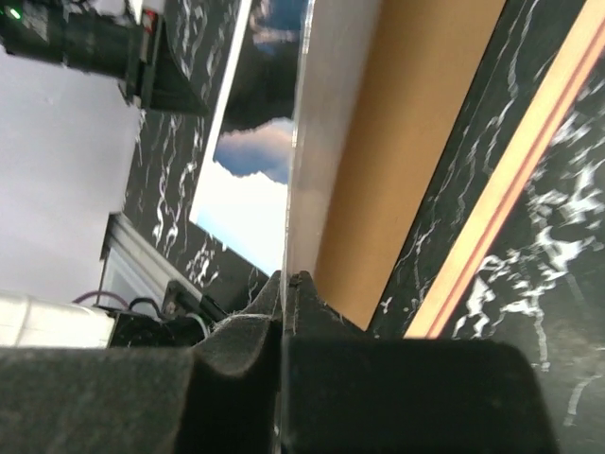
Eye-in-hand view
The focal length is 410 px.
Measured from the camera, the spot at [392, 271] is 372mm away.
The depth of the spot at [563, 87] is 266mm.
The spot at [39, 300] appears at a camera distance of 394mm.
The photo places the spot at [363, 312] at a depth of 384mm.
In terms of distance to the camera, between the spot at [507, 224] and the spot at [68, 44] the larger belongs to the spot at [68, 44].
